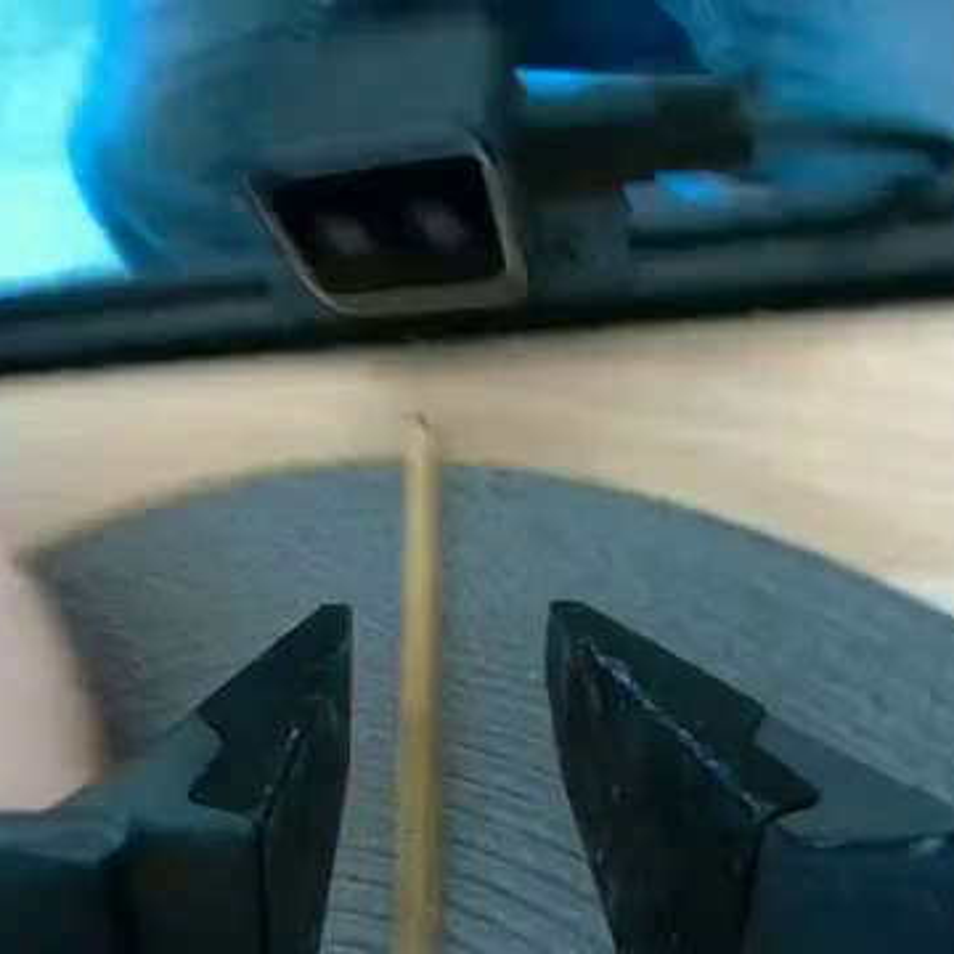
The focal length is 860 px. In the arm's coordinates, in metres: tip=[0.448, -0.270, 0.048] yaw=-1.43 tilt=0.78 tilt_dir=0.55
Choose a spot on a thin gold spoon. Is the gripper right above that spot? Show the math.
Thin gold spoon: at (420, 637)
Going straight down, the gripper lands at: (534, 686)
Gap right in the picture ≈ -0.022 m
Gap up in the picture ≈ 0.011 m
Picture right, in the arm's axes = (cos(yaw), sin(yaw)) = (cos(-1.43), sin(-1.43)) = (0.140, -0.990)
Picture up, in the arm's axes = (-sin(yaw), cos(yaw)) = (0.990, 0.140)
Move = gap right * picture right + gap up * picture up = -0.022 * (0.140, -0.990) + 0.011 * (0.990, 0.140) = (0.008, 0.023) m
Goal = tip + move = (0.448, -0.270) + (0.008, 0.023) = (0.456, -0.247) m
Distance to move = sqrt(0.008^2 + 0.023^2) = 0.024 m
Lined up (within 0.02 m)? 0.024 >= 0.02, so no
